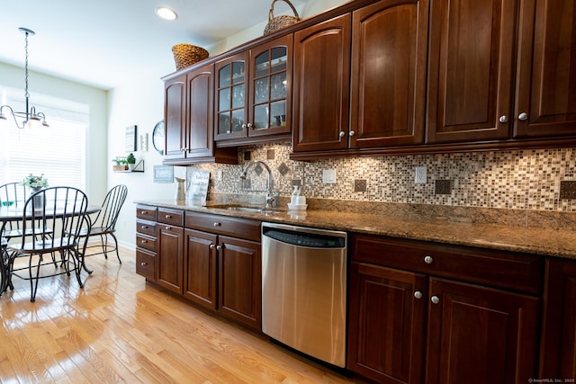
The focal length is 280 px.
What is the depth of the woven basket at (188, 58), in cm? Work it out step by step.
Opposite edges: (174, 63), (208, 51)
True span ≈ 37.0 cm
Span in pixels = √((208 - 174)² + (63 - 51)²) = 36 px
Distance from the camera = focal length · true span / span in pixels = 280 · 37.0 / 36 = 287.8 cm
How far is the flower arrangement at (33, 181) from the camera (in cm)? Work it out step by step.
Opposite edges: (22, 182), (48, 183)
True span ≈ 28.6 cm
Span in pixels = √((48 - 22)² + (183 - 182)²) = 26 px
Distance from the camera = focal length · true span / span in pixels = 280 · 28.6 / 26 = 308.0 cm
